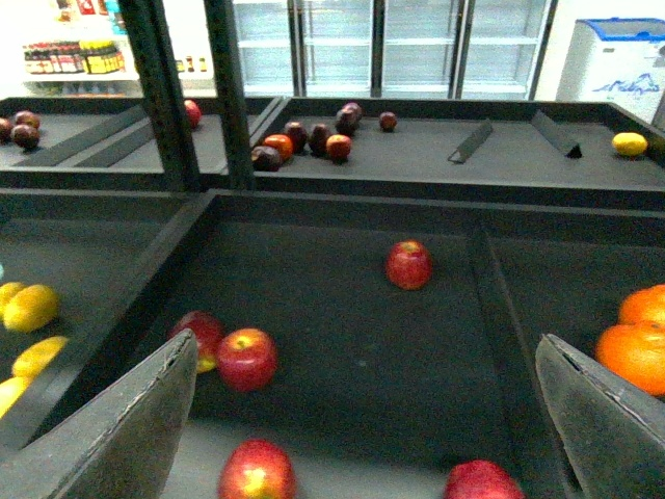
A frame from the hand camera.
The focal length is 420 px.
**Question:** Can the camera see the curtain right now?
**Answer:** No

